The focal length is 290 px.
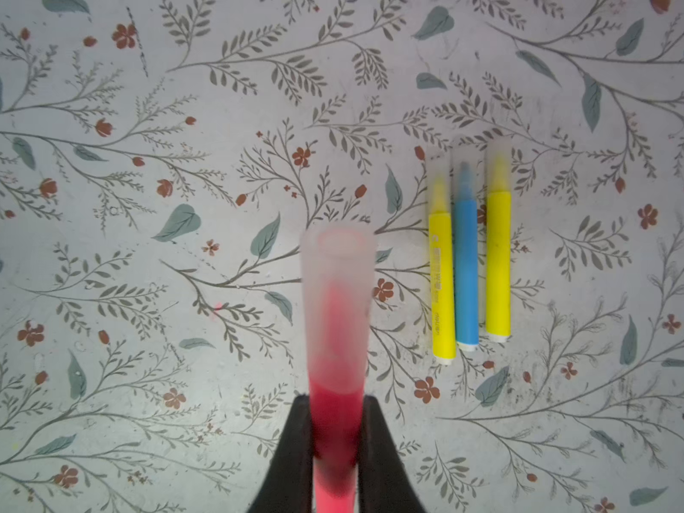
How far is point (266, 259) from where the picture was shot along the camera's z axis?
20.2 centimetres

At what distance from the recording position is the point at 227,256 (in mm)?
200

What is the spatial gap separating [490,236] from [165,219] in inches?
8.98

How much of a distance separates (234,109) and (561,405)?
12.38 inches

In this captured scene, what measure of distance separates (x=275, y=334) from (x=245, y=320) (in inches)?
0.91

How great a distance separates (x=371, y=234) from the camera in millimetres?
206

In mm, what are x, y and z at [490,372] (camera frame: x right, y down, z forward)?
(109, 80, 216)

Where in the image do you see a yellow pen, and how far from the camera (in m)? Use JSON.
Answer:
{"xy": [443, 285], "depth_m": 0.198}

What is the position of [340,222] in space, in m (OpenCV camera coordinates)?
(-0.002, -0.023, 0.204)

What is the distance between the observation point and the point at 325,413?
72 mm

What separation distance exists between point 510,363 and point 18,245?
0.356 m

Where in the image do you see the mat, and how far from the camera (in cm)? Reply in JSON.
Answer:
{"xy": [107, 311], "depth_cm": 19.6}

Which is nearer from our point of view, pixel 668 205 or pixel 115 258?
pixel 115 258

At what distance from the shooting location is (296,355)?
0.206 m

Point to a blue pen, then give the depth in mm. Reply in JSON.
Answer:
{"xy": [466, 270], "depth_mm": 199}

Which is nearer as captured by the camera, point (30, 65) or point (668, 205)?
point (30, 65)

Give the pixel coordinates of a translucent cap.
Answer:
[338, 274]

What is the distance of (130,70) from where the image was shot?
0.191m

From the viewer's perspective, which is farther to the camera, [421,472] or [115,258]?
[421,472]

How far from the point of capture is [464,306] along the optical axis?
0.200m

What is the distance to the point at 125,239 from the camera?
7.67 inches
